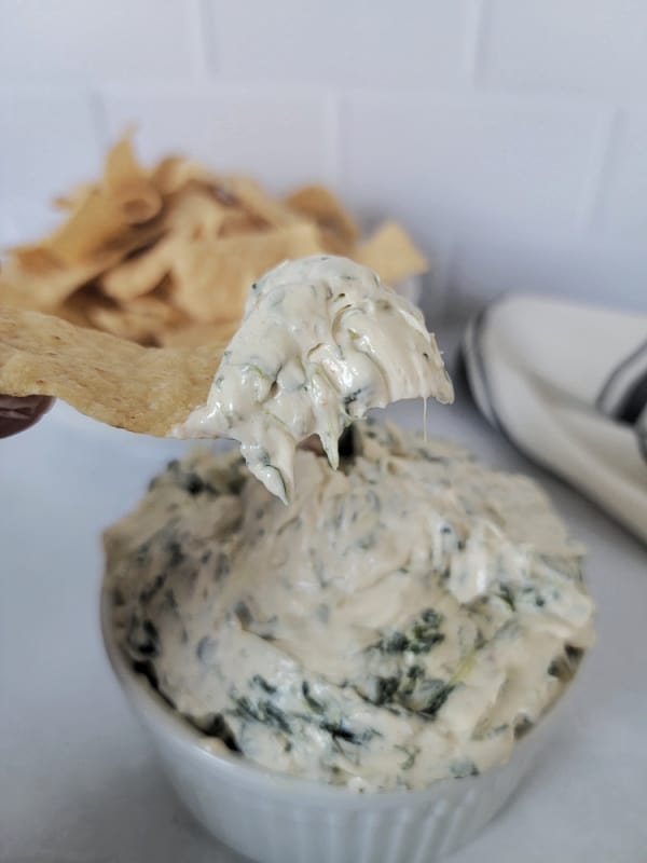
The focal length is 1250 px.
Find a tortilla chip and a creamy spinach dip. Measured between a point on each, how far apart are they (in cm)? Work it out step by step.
Tortilla chip: pixel (233, 269), depth ~ 34.4 cm
Creamy spinach dip: pixel (350, 608), depth ~ 25.4 cm
Difference across the image ~ 8.6 cm
Depth difference = 34.4 - 25.4 = 9.0 cm
Straight-line distance = sqrt(difference across the image**2 + depth difference**2) = sqrt(8.6**2 + 9.0**2) = 12.4 cm
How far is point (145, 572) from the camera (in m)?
0.271
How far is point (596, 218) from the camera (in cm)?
39.4
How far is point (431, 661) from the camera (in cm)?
25.2
